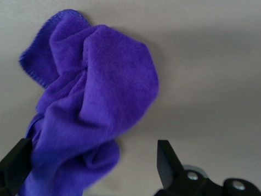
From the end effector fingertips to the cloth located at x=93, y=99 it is 4 centimetres.
